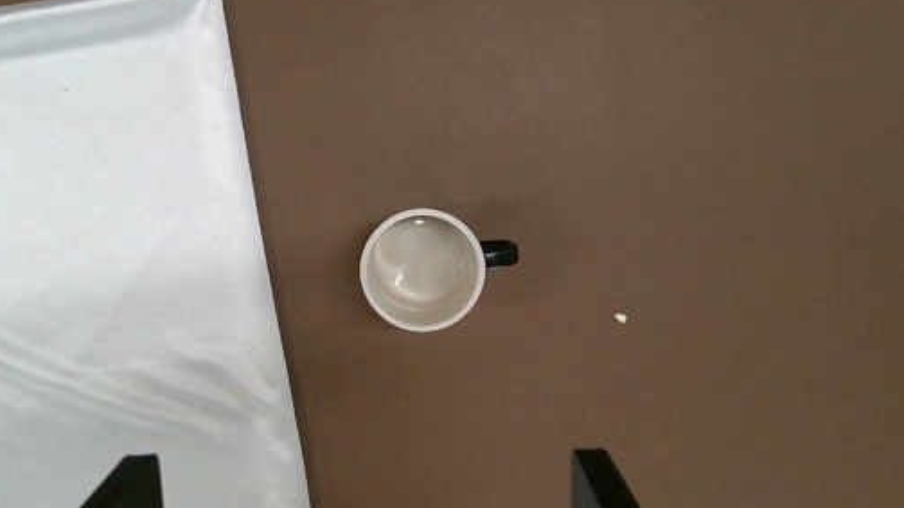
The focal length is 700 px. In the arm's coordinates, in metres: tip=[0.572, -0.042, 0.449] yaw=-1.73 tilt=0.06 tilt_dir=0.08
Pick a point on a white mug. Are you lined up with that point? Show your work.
White mug: at (423, 271)
Going straight down, the gripper lands at: (404, 248)
Offset right in the picture ≈ 0.017 m
Offset up in the picture ≈ -0.022 m
Picture right, in the arm's axes = (cos(yaw), sin(yaw)) = (cos(-1.73), sin(-1.73)) = (-0.159, -0.987)
Picture up, in the arm's axes = (-sin(yaw), cos(yaw)) = (0.987, -0.159)
Move = offset right × picture right + offset up × picture up = 0.017 × (-0.159, -0.987) + (-0.022) × (0.987, -0.159) = (-0.024, -0.013) m
Goal = tip + move = (0.572, -0.042) + (-0.024, -0.013) = (0.548, -0.055) m
Distance to move = √((-0.024)² + (-0.013)²) = 0.027 m
Lined up (within 0.02 m)? 0.027 ≥ 0.02, so no
